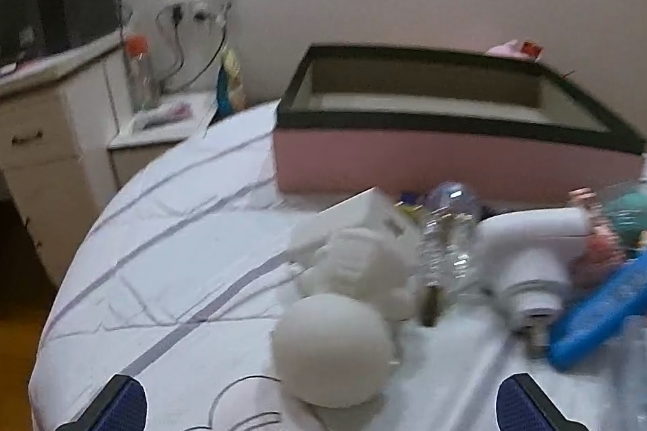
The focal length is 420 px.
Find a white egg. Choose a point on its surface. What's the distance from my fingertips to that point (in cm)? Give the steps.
Where the fingertips would meet: pixel (317, 365), depth ≈ 13.1 cm
White egg: pixel (333, 344), depth ≈ 14.6 cm
Forward = object depth − fingertip depth = 14.6 − 13.1 = 1.5 cm
Right of the fingertips ≈ 0.6 cm
Down from the fingertips ≈ -0.4 cm
Straight-line distance = √(forward² + right² + down²) = √(1.5² + 0.6² + (-0.4)²) = 1.7 cm
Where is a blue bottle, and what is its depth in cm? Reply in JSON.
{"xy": [645, 279], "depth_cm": 14.9}
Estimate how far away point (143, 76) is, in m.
1.211
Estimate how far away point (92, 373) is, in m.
0.169
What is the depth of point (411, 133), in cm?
26.2
